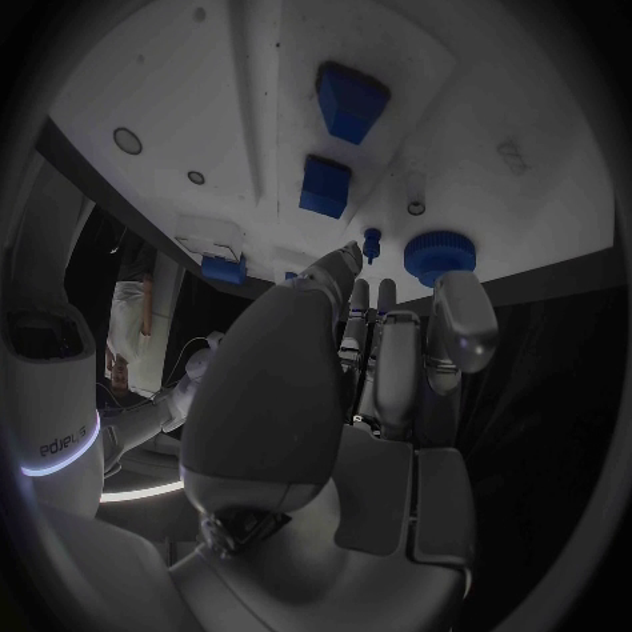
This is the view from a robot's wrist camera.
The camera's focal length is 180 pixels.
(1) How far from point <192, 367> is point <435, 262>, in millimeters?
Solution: 427 millimetres
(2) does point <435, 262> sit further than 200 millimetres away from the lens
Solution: no
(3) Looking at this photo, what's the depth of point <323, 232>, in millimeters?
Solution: 138 millimetres
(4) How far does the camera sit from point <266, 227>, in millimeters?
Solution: 160 millimetres
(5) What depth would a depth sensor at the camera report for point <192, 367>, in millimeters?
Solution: 328 millimetres
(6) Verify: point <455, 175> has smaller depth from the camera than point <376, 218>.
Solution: yes
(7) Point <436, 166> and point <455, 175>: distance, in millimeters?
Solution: 12 millimetres
